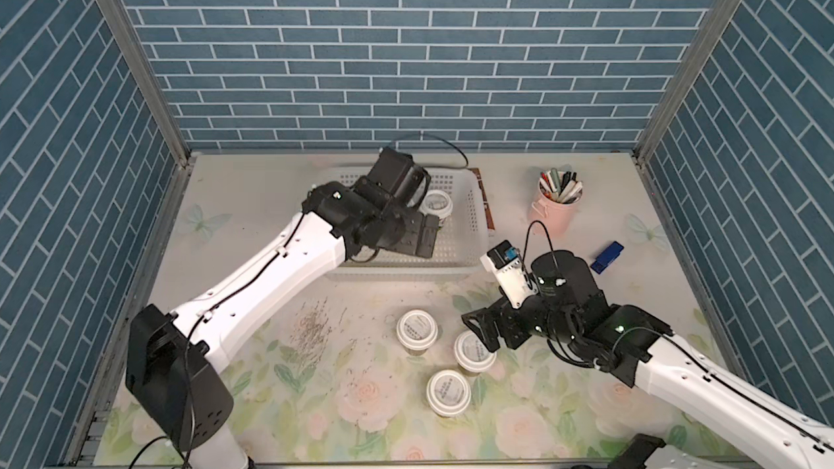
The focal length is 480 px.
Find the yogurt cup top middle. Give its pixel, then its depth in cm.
(416, 331), 86.3 cm
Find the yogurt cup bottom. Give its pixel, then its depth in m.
(448, 392), 0.793 m
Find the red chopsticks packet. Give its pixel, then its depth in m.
(489, 216), 1.091 m
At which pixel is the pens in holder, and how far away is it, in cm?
(562, 186), 103.9 cm
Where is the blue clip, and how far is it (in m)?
(605, 258), 1.010 m
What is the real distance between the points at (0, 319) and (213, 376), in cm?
47.5
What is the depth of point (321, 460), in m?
0.789
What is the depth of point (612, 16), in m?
0.989
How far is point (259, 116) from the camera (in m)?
1.183
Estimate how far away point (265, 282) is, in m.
0.482
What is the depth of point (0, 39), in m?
0.693
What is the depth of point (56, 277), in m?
0.807
